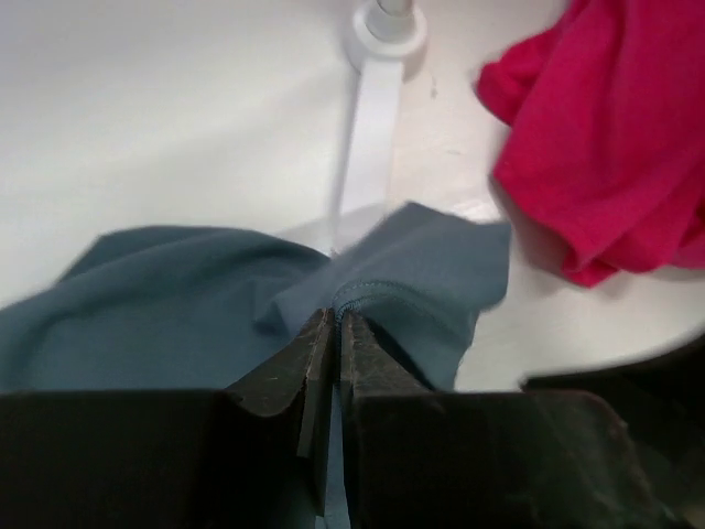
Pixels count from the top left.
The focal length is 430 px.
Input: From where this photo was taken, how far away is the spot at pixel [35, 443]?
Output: 3.2cm.
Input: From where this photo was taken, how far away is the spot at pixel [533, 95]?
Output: 29.2cm.
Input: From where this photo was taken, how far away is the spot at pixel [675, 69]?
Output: 26.8cm.
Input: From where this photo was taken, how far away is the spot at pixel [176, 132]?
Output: 30.0cm.
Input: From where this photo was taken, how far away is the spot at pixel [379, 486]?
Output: 3.0cm.
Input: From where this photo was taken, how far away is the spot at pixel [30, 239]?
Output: 27.5cm.
